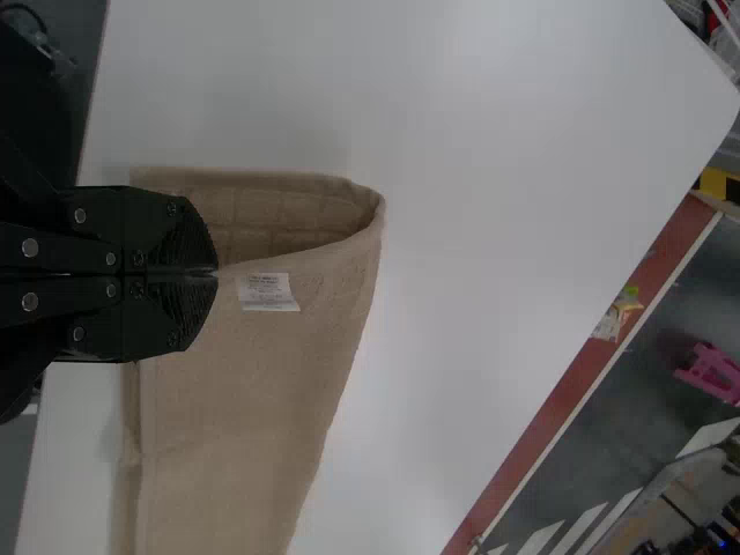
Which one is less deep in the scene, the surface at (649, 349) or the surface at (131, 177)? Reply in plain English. That would be the surface at (131, 177).
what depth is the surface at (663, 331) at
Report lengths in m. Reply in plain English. It's roughly 3.13 m from the lens.
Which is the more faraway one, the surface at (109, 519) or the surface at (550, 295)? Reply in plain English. The more distant is the surface at (550, 295).
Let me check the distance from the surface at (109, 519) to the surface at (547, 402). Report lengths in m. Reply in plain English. About 2.85 m.
